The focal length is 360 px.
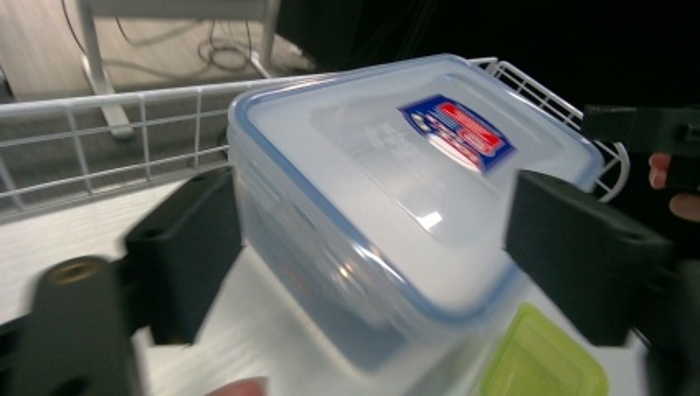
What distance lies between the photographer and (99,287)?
6.4cm

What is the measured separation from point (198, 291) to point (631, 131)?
24.2 cm

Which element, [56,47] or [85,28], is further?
[56,47]

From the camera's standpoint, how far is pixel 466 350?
0.40 m

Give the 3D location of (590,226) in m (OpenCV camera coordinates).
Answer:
(0.053, 0.006, 0.079)

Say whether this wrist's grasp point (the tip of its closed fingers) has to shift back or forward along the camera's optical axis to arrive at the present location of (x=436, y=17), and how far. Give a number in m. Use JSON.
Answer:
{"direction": "forward", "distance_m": 1.264}

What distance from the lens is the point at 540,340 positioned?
395mm

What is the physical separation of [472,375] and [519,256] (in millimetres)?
345

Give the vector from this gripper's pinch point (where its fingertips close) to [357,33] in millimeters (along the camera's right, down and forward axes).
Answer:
(29, -772, 1577)

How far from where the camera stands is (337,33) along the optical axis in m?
1.74

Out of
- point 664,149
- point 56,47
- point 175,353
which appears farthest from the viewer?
point 56,47

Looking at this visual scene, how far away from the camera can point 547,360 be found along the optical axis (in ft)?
1.25

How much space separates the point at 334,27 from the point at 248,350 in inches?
67.32

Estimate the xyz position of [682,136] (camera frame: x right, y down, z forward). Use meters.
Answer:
(0.179, -0.034, 0.192)

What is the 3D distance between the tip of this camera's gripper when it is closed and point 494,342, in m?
0.40

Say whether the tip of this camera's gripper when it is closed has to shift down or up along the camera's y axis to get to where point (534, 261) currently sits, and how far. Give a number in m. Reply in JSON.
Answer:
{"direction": "down", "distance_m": 0.022}

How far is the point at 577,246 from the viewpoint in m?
0.08

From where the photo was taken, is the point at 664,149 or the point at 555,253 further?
the point at 664,149

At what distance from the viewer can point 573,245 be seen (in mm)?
84

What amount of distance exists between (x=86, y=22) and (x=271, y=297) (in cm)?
144.4

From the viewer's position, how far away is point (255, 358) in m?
0.32

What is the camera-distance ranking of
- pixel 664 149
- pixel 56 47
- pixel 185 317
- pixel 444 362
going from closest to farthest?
pixel 185 317 → pixel 664 149 → pixel 444 362 → pixel 56 47

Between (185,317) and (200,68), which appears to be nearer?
(185,317)

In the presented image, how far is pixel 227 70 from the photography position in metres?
1.81

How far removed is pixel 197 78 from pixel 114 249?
1568 millimetres

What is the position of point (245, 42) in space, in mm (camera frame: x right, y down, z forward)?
(-606, -902, 2058)

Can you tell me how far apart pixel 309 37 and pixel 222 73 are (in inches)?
19.43
